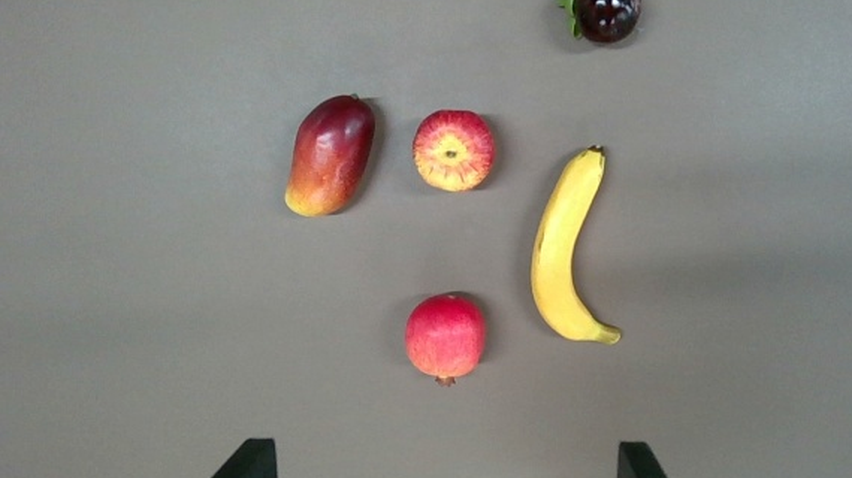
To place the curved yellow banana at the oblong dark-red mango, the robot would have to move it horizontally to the left in the image.
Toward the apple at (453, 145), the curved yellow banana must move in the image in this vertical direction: up.
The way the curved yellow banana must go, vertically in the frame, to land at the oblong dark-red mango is up.
